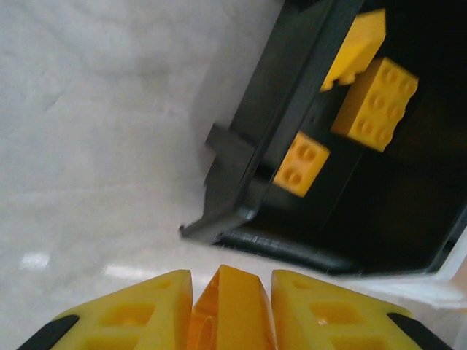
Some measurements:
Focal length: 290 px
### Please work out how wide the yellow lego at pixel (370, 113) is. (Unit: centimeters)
I'd put it at 3.7 centimeters.

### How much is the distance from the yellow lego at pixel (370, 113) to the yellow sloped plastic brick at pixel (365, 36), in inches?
Around 1.8 inches.

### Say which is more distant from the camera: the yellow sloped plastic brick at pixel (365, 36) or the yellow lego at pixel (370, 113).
The farther one is the yellow lego.

